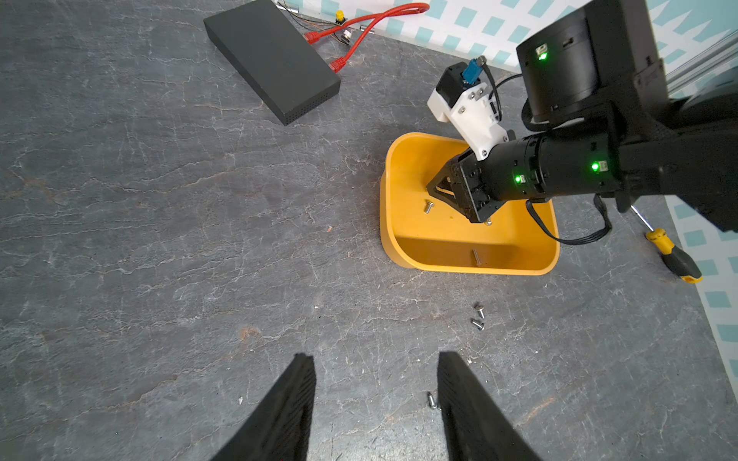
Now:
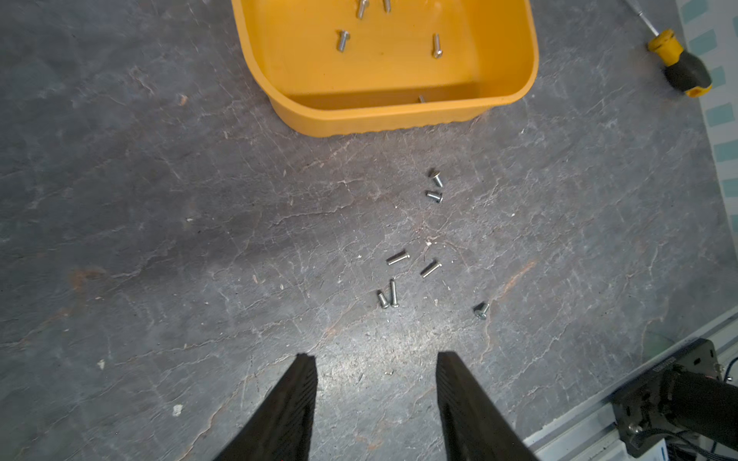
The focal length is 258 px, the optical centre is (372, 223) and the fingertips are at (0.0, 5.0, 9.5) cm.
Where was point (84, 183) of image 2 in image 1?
[265, 271]
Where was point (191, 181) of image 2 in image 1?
[322, 281]
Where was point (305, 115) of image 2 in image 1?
[406, 260]
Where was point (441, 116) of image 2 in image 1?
[490, 272]
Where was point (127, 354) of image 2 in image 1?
[256, 397]
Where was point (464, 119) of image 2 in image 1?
[504, 274]
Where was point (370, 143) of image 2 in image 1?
[436, 276]
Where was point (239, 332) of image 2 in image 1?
[328, 400]
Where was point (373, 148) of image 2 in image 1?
[438, 279]
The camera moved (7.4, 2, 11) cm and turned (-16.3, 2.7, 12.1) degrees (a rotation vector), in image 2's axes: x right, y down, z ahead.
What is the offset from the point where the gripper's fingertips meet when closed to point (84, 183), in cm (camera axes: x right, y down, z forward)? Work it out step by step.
Same point in image 1: (265, 271)
Lens distortion: small
Without the rotation = (265, 271) rotated by (16.3, -2.7, -12.1) degrees = (258, 220)
Disparity in x = 258 - 84 = 174 px
Pixels from centre = 258 - 372 = -114 px
Depth = (focal length * move right - pixels from centre * move ahead) / disparity = (258 * 7.4 - (-114) * 11) / 174 = (1909.2 - (-1254)) / 174 = 3163.2 / 174 = 18.2 cm
Right of the camera: about -20.4 cm
Down from the camera: about -2.6 cm
From the fingertips = (right, down, depth) - fingertips = (-20.4, -2.6, 18.2) - (0.0, 5.0, 9.5) = (-20.4, -7.6, 8.7) cm
Between the fingers? no
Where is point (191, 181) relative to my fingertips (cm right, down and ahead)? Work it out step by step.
Same point in image 1: (322, 281)
Lens distortion: small
Without the rotation = (322, 281) rotated by (16.3, -2.7, -12.1) degrees = (316, 218)
Disparity in x = 316 - 191 = 125 px
Pixels from centre = 316 - 372 = -56 px
Depth = (focal length * move right - pixels from centre * move ahead) / disparity = (258 * 7.4 - (-56) * 11) / 125 = (1909.2 - (-616)) / 125 = 2525.2 / 125 = 20.2 cm
Right of the camera: about -14.2 cm
Down from the camera: about -3.1 cm
From the fingertips = (right, down, depth) - fingertips = (-14.2, -3.1, 20.2) - (0.0, 5.0, 9.5) = (-14.2, -8.1, 10.7) cm
Between the fingers? no
